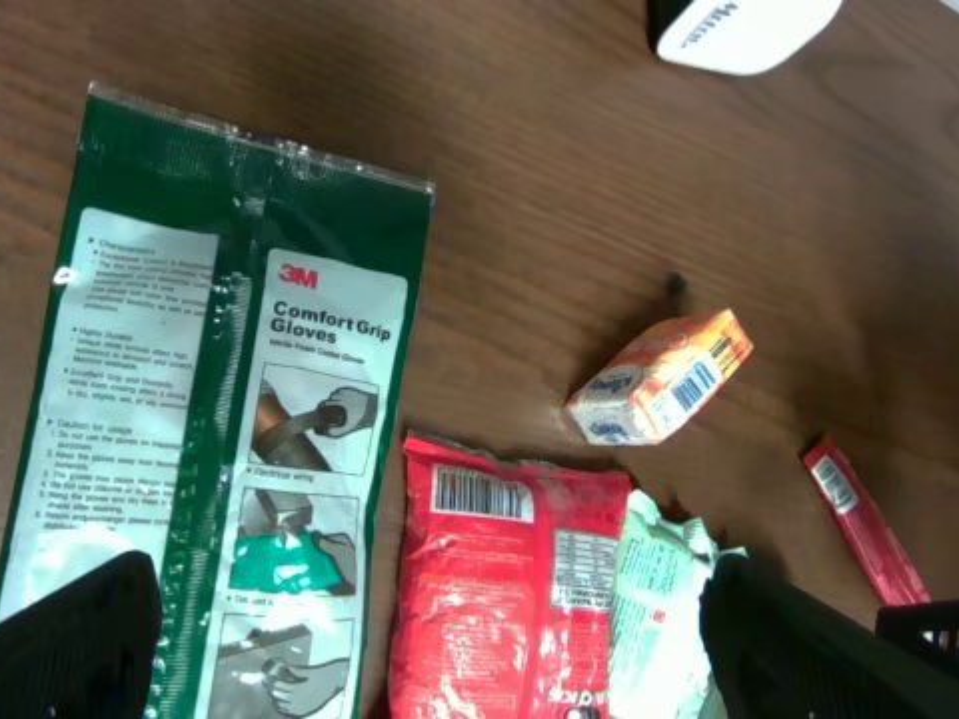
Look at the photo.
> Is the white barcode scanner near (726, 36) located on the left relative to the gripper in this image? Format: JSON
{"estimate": false}
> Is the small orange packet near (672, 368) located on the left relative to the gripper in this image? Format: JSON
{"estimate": false}
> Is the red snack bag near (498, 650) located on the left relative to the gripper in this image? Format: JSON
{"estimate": false}
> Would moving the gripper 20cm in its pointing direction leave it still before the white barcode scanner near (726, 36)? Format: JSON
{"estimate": true}
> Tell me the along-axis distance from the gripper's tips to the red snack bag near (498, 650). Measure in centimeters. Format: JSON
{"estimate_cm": 10.9}
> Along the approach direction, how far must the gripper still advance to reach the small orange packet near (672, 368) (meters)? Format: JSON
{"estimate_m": 0.180}
